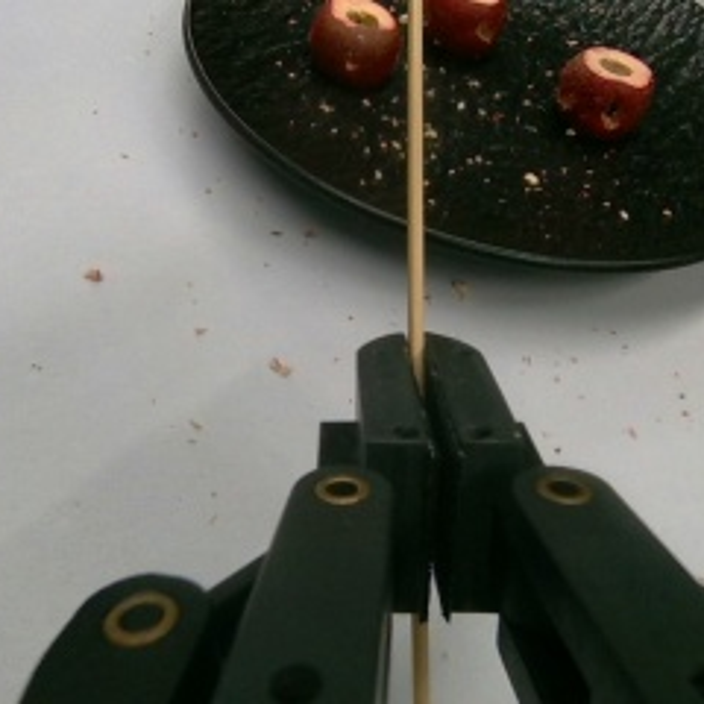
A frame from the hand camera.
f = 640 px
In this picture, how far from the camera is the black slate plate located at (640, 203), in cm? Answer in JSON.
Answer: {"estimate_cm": 19.0}
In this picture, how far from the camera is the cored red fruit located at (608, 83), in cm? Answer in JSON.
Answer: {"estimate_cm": 19.9}
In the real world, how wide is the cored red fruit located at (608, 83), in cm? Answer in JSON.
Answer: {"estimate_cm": 2.9}
